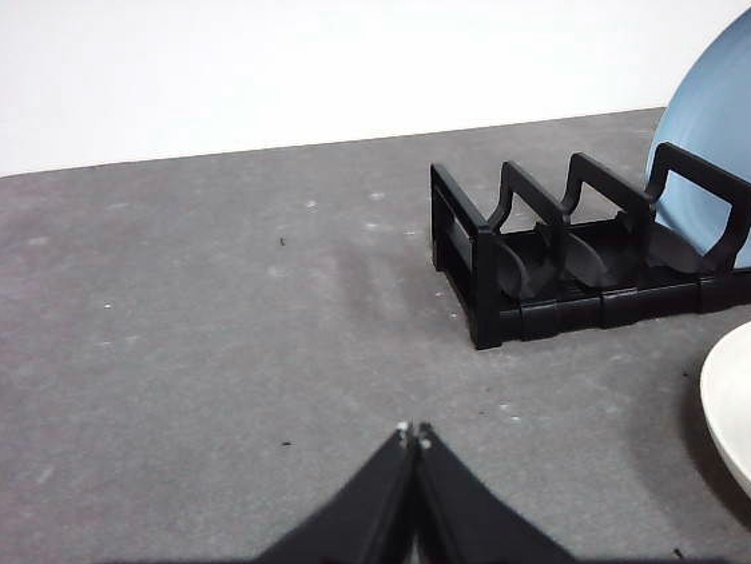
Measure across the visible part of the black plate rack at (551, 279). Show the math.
True size ≈ 20.2 cm
Opposite edges: (433, 259), (749, 229)
Size in pixels = √((749 - 433)² + (259 - 229)²) = 317 px
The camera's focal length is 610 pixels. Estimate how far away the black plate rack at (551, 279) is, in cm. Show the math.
Distance = focal length · true size / size in pixels = 610 · 20.2 / 317 = 38.9 cm
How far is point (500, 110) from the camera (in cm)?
76.9
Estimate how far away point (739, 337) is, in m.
0.314
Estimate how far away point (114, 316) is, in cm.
41.0
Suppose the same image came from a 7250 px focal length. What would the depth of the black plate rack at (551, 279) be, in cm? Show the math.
Distance = focal length · true size / size in pixels = 7250 · 20.2 / 317 = 462.0 cm
